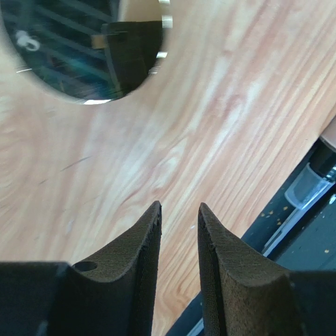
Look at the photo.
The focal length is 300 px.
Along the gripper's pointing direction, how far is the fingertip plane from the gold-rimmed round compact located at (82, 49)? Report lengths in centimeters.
1.3 centimeters

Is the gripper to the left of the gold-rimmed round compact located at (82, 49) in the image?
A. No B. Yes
A

